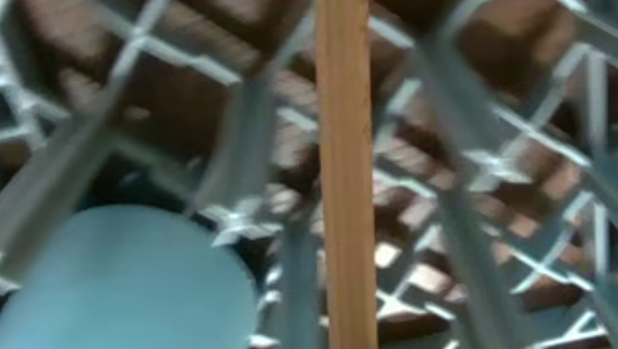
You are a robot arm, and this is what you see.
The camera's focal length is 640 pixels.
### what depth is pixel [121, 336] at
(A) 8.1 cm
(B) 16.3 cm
(B)

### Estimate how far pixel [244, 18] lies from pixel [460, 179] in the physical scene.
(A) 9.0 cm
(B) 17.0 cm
(A)

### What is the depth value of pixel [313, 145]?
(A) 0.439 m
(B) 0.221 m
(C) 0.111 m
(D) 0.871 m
(B)

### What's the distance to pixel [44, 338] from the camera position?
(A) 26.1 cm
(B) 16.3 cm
(B)

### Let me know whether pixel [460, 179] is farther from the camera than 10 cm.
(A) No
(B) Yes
(B)

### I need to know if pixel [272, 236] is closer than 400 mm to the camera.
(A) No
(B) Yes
(B)

